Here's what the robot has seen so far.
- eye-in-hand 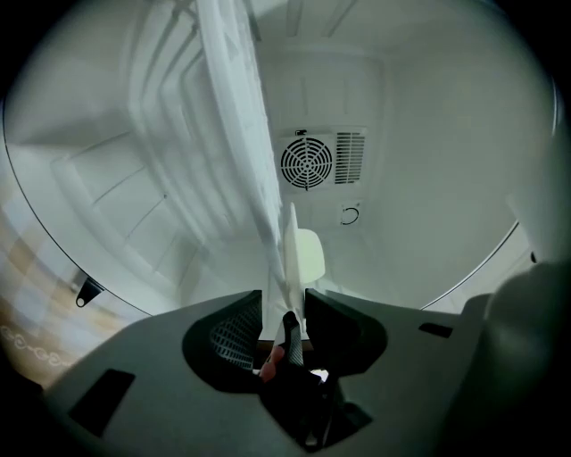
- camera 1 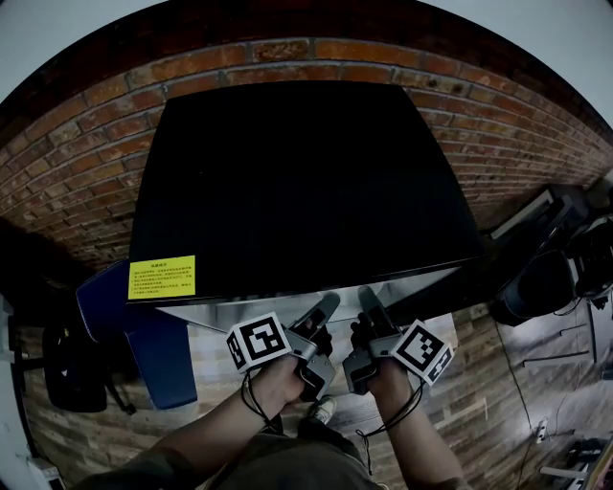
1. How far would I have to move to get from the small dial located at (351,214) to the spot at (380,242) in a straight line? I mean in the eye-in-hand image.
8.1 centimeters
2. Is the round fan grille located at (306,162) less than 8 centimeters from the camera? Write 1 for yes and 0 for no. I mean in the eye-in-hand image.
0
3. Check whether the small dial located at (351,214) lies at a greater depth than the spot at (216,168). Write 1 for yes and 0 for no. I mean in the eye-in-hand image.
1
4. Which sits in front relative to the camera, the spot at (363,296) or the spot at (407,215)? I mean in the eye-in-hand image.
The spot at (407,215)
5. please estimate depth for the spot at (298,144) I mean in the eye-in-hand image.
17.0 centimeters
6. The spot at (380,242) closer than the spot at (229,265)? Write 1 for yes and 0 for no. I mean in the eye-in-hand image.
1
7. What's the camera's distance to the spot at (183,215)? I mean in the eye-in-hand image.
23.2 centimeters
